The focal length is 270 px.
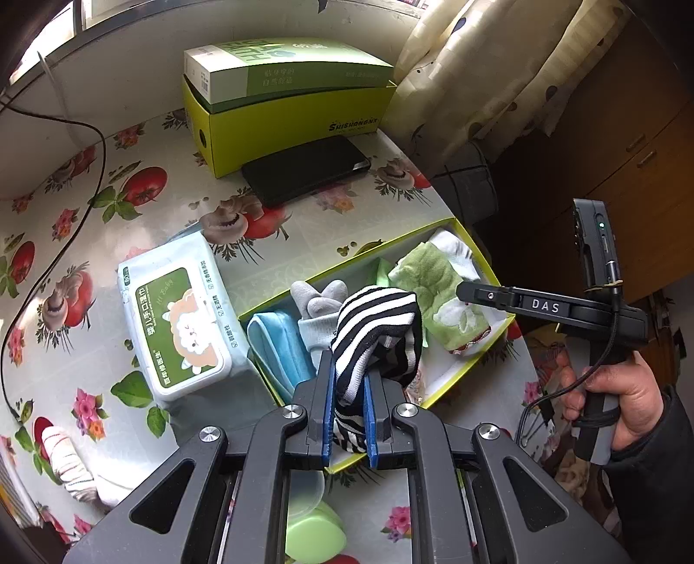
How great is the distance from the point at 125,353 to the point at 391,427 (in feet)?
0.849

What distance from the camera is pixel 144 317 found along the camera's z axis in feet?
0.507

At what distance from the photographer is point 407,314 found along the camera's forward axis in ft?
0.389

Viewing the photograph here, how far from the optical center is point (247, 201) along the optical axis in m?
0.283

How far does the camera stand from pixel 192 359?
15.5cm

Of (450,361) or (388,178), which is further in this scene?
(388,178)

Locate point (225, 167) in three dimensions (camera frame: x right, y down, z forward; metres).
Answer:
(-0.145, -0.150, 0.275)

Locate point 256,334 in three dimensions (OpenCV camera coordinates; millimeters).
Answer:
(-68, 33, 196)

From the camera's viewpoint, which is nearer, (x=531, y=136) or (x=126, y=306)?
(x=126, y=306)

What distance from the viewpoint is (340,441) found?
0.195 m

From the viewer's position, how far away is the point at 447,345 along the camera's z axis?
244 mm

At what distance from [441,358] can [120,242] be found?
389 millimetres

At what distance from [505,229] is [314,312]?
92.1 cm

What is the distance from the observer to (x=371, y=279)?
0.282 metres

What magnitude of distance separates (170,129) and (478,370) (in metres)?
0.559

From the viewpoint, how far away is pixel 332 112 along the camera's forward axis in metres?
0.297

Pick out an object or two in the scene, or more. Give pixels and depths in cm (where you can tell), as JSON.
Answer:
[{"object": "tall yellow-green carton", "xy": [286, 109], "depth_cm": 24.9}, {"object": "green sock", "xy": [434, 282], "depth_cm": 24.2}, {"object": "black-and-white striped sock", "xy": [373, 330], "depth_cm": 10.9}, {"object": "black cable", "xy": [55, 262]}, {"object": "green lid", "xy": [317, 534]}, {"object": "shallow yellow-green box", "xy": [473, 243]}]

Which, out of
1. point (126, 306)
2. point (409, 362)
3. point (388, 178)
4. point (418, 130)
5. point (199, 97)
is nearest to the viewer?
point (409, 362)
